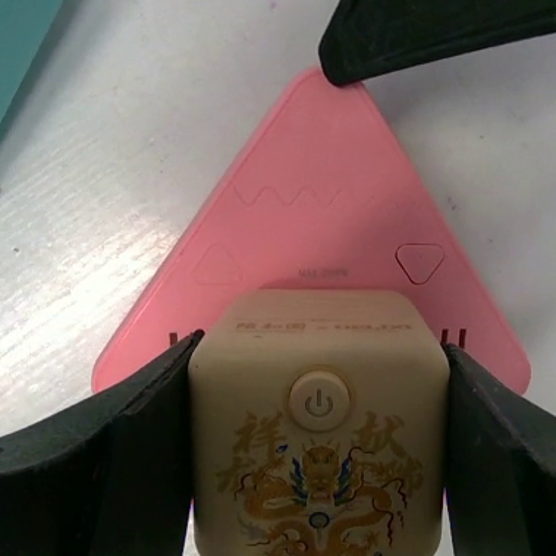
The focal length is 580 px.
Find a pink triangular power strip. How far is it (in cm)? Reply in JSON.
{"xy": [323, 207], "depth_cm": 18.2}
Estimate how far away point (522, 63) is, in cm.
23.3
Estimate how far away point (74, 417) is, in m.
0.092
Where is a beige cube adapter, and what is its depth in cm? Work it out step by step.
Pixel: (319, 388)
Edges: (192, 432), (443, 432)
Apparent span = 443 − 192 = 251 px
Actual span ≈ 5.2 cm
Distance = focal length × actual span ÷ apparent span = 580 × 5.2 ÷ 251 = 12.0 cm
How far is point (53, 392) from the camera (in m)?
0.212
